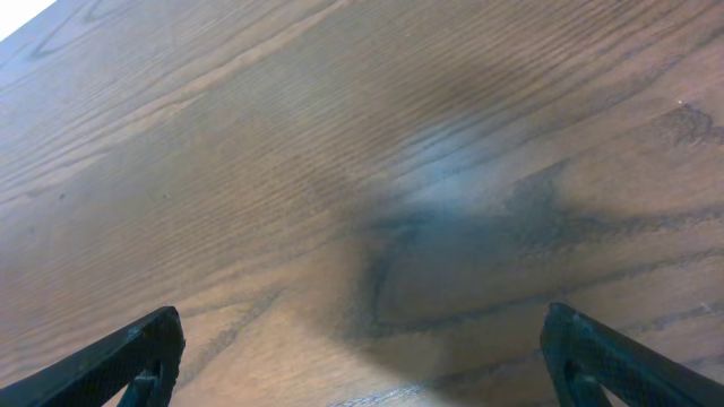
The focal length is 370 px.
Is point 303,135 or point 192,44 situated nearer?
point 303,135

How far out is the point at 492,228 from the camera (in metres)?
0.17

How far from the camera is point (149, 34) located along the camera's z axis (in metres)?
0.36

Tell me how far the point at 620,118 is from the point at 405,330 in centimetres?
14.1

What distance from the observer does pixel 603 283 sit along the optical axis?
0.15m

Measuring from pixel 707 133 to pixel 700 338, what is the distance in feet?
0.28

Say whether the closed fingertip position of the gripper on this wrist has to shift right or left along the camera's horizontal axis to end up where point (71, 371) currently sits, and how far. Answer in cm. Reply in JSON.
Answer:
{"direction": "left", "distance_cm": 4.9}

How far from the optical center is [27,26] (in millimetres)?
501

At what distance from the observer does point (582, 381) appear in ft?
0.27

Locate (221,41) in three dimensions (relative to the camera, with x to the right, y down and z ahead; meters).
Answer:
(-0.118, -0.139, 0.314)

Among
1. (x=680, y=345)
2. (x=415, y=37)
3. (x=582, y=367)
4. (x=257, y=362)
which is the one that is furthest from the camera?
(x=415, y=37)

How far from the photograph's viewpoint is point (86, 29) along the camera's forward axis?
1.400 ft

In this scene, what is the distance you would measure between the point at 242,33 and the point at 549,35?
0.768 feet

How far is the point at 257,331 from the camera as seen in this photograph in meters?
0.20

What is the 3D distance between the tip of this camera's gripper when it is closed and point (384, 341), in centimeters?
8.4

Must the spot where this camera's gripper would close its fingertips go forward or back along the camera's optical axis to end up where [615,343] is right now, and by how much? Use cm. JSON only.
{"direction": "back", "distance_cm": 2.3}

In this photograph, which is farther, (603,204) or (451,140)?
(451,140)

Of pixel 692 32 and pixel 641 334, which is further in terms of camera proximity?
pixel 692 32

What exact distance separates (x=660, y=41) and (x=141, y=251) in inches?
12.86

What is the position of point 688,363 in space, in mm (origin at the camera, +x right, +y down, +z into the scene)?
(117, 58, 130)

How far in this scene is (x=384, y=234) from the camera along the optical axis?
19.2 cm

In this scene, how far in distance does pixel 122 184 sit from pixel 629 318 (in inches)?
13.17

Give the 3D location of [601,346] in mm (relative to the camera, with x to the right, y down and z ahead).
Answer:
(49, 29, 73)

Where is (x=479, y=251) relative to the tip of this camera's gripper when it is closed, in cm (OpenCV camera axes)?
(5.6, -1.2, 7.6)

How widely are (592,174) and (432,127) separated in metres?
0.08

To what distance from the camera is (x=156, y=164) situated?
284 millimetres

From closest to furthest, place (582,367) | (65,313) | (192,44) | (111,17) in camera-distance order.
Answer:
(582,367)
(65,313)
(192,44)
(111,17)
